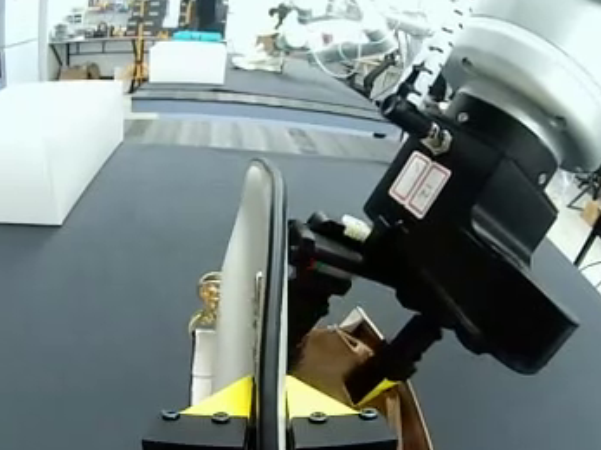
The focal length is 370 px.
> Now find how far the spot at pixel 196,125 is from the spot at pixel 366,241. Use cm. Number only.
88.4
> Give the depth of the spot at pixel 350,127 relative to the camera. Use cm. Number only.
136.9
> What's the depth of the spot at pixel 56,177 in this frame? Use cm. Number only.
44.4
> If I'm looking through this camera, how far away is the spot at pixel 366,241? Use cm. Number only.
17.4
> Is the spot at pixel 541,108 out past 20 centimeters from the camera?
no
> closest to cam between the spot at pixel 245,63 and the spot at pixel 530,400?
spot at pixel 530,400
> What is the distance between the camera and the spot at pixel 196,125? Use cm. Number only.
95.1
